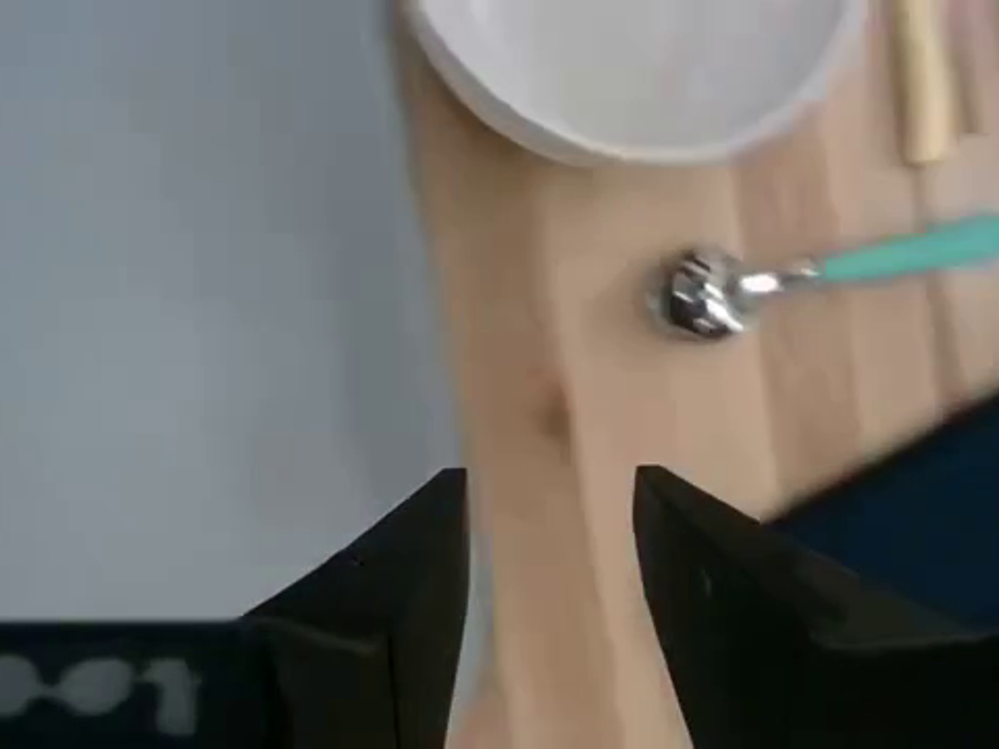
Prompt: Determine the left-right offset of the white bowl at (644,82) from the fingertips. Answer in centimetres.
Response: right by 4.8

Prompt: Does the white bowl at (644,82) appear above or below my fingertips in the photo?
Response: above

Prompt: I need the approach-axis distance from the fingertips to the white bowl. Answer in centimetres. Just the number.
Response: 19.9

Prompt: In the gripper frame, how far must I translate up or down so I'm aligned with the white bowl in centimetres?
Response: up by 7.6

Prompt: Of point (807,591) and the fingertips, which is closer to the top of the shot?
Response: the fingertips

